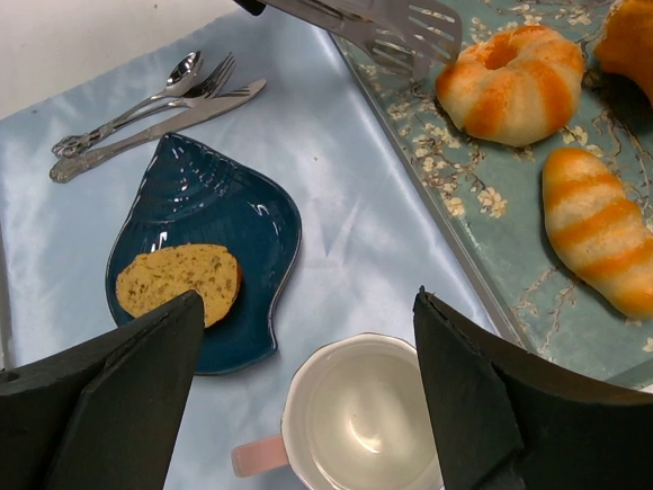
Range to the pink cup at (367, 433), in metres? No need to be exact. Number only.
0.25
Distance of the round roll at (512, 83) from the lens, in metres? No need to be exact. Number only.
0.32
Looking at this photo, would you say point (155, 20) is nearer to the camera than point (309, 0)?
No.
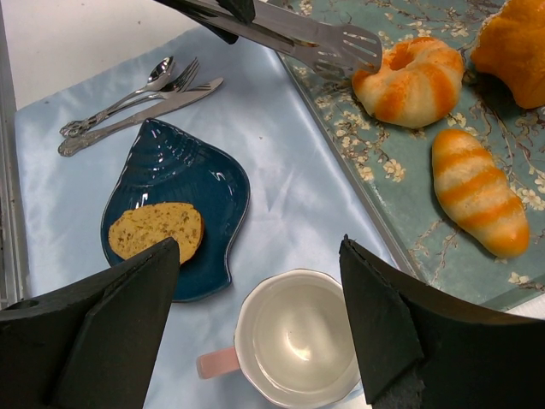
Range to the dark blue shell-shaped plate at (162, 171), in metres? No need to be exact. Number only.
0.37
Distance of the long striped roll at (477, 201) from the lens, in metres? No need to be exact. Number only.
0.29
Looking at this photo, would you say point (121, 229) is nearer to the camera than the pink mug at (294, 340)?
No.
